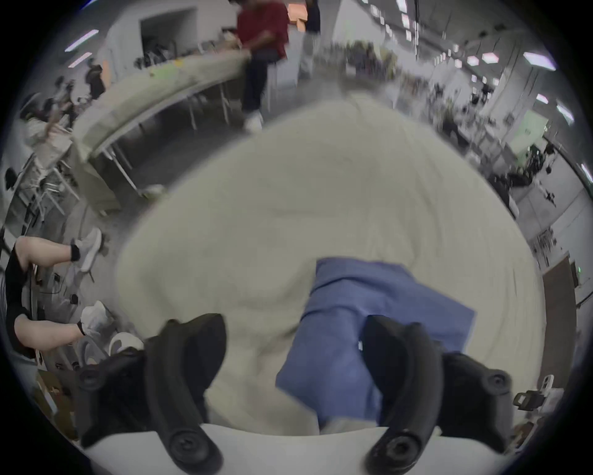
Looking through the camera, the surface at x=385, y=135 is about 16.4 in away.
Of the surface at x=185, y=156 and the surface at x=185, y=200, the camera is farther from the surface at x=185, y=156.
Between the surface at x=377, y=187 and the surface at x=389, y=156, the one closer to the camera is the surface at x=377, y=187.
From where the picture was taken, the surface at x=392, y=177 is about 12.4 in away.
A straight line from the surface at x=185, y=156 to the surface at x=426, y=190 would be 54.6 in long.
